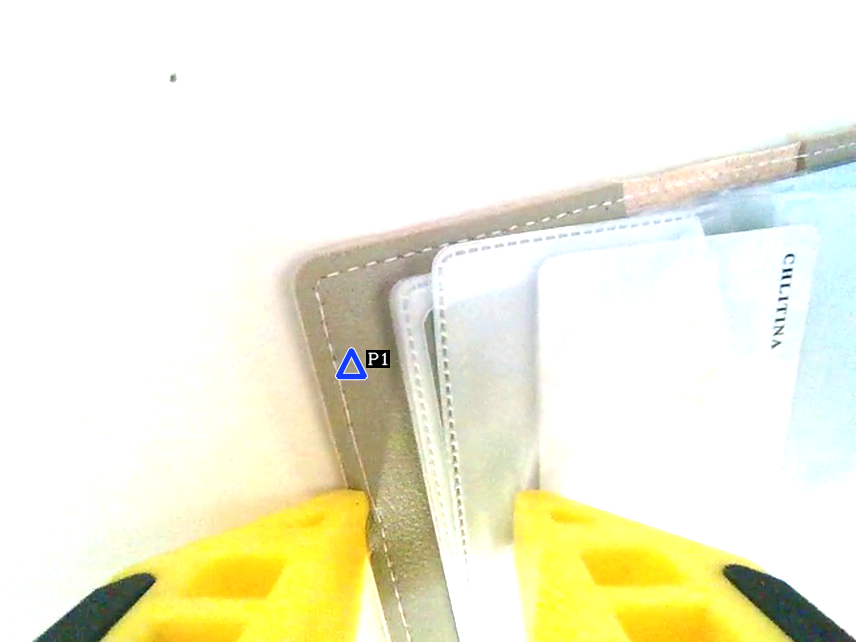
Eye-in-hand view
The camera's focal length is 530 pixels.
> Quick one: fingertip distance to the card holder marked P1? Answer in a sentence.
That's about 3.2 centimetres.
